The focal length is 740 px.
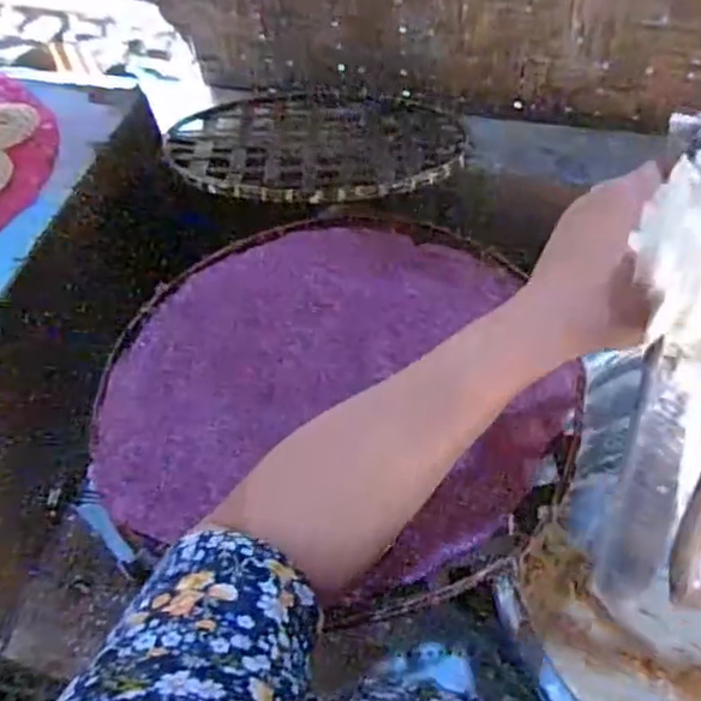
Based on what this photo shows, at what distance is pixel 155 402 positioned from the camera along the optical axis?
23.69 inches

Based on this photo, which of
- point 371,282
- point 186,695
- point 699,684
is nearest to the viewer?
point 186,695

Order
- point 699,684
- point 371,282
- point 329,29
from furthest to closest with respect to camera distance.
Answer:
1. point 329,29
2. point 371,282
3. point 699,684

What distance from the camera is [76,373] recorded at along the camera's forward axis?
0.751m

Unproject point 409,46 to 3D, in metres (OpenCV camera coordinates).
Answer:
(0.072, -0.365, 0.938)

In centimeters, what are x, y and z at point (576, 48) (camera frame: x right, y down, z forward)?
(25.1, -33.1, 85.5)

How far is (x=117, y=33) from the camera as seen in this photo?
117.5 centimetres

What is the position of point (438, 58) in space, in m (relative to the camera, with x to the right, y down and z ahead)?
(0.107, -0.351, 0.938)

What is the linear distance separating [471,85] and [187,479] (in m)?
0.639

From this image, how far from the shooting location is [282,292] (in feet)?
2.191

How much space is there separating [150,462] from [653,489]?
402 millimetres

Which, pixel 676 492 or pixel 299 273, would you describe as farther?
pixel 299 273

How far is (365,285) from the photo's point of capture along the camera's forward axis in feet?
2.160

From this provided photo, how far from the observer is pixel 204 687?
261 mm

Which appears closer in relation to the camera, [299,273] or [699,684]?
[699,684]

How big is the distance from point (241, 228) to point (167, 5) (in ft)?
1.502

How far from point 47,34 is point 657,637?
1.154 metres

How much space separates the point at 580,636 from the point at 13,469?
536 mm

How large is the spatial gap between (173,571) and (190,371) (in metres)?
0.312

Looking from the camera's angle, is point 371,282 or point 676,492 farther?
point 371,282

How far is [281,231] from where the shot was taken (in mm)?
711

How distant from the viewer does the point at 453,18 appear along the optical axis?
0.887 metres

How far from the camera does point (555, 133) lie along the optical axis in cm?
92.6
